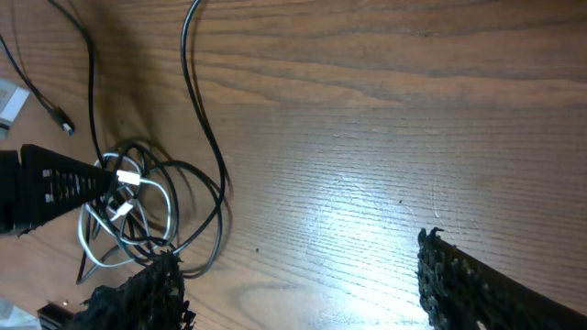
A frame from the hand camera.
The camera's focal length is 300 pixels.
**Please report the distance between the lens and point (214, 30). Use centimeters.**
26.8 cm

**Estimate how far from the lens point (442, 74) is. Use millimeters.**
201 mm

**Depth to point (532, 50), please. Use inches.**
7.0 in

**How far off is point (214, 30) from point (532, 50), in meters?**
0.239 m

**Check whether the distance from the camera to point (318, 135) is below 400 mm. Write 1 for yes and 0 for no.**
1

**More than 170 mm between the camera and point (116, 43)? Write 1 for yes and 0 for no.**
1

